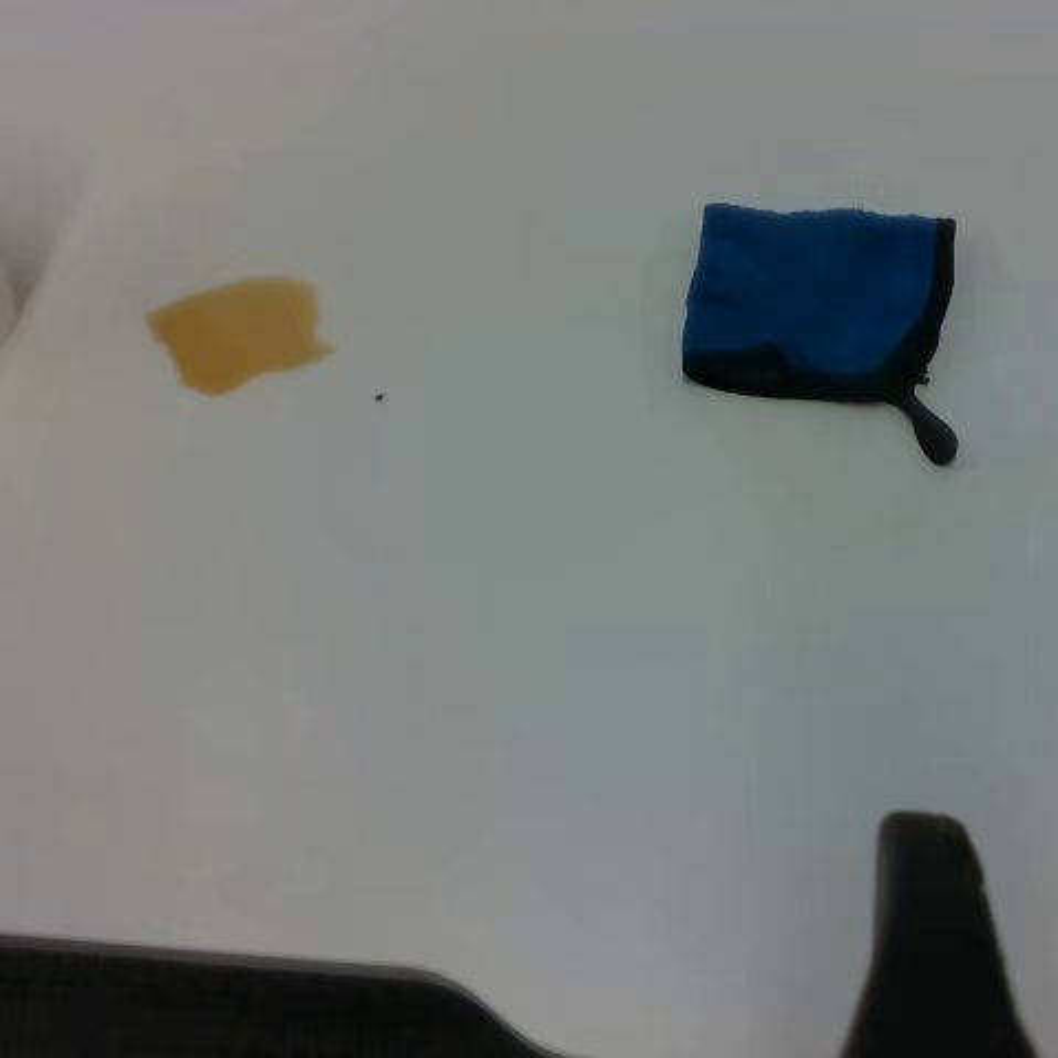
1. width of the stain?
6.8 cm
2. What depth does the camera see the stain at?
61.5 cm
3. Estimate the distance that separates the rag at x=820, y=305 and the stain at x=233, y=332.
26.7 cm
